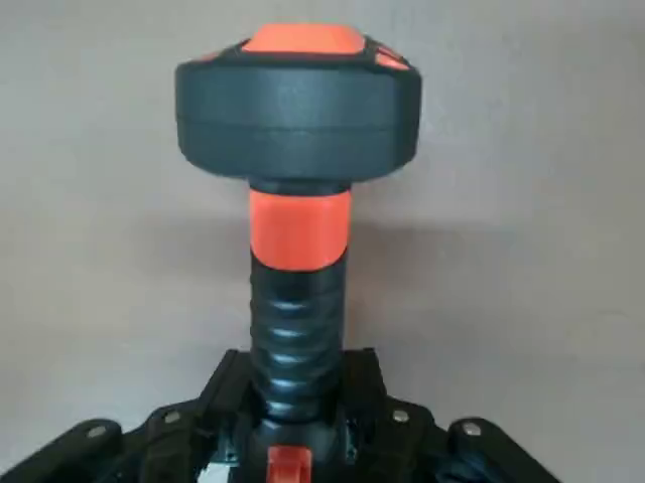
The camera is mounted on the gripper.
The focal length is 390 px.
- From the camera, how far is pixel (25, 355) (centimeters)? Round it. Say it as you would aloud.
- Twenty-one centimetres.
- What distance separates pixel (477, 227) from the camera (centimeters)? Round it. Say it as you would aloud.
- Nineteen centimetres.
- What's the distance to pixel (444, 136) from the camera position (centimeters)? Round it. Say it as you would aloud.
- Eighteen centimetres.
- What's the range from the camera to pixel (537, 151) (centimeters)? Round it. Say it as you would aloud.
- Eighteen centimetres.
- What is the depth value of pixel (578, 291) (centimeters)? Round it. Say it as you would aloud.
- Nineteen centimetres.
